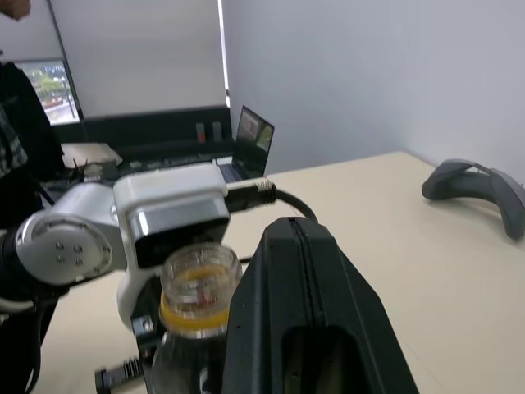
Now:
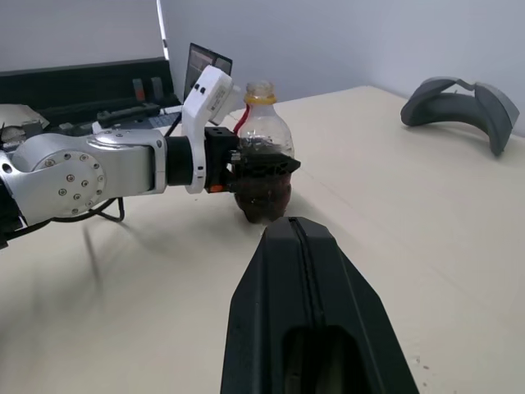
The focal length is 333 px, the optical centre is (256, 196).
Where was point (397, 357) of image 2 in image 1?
on the gripper
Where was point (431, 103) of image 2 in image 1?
[453, 180]
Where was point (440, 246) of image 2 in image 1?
[426, 333]
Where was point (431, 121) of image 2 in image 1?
[454, 196]
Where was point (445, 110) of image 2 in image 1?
[465, 188]
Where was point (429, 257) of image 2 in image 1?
[411, 343]
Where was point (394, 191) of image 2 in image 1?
[396, 269]
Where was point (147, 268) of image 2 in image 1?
hidden
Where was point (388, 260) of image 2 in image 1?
hidden
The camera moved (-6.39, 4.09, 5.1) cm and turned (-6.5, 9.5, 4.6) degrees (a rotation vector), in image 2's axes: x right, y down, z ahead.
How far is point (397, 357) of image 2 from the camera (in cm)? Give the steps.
Match in image 1: it moves with the camera, so can't triangulate
Depth ≈ 5.8 cm
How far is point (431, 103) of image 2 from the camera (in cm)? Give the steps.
Match in image 1: (453, 180)
Lens distortion: small
Corrected for the turn = (453, 180) rotated by (6.5, -9.5, -4.6) degrees = (383, 132)
Parallax in x = 383 - 431 = -48 px
Pixels from centre = 383 - 256 = 127 px
Depth = (focal length × move right - pixels from centre × move ahead) / parallax = (333 × (-6.39) - 127 × 5.1) / (-48) = (-2127.87 - 647.7) / (-48) = -2775.57 / (-48) = 57.8 cm
